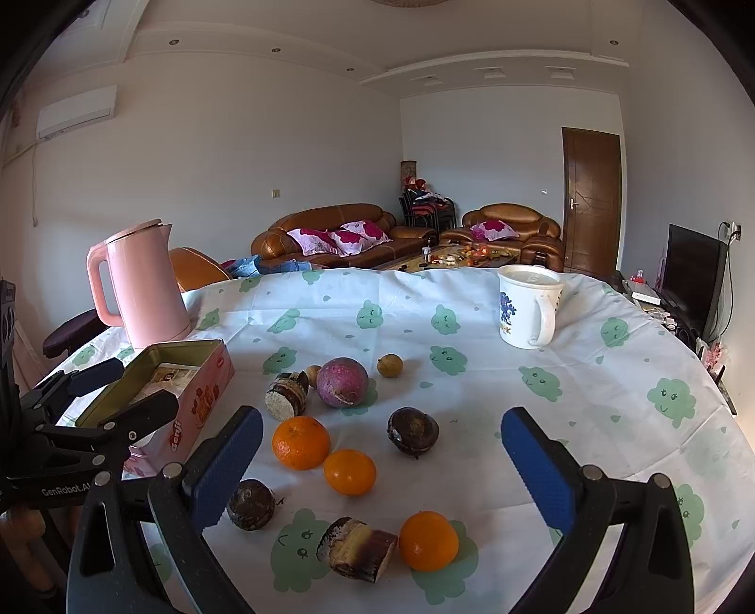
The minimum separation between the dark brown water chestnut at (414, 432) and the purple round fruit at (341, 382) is 46 mm.
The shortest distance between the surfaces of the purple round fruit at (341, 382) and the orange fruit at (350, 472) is 66 mm.
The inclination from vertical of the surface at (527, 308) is 4 deg.
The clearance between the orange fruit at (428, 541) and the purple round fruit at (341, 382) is 135 mm.
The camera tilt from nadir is 67 deg.
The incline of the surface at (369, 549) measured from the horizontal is 7 deg.
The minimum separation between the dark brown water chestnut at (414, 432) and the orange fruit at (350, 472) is 30 mm.
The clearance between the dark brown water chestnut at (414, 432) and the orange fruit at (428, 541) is 66 mm.
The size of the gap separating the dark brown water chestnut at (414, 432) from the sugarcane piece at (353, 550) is 81 mm.
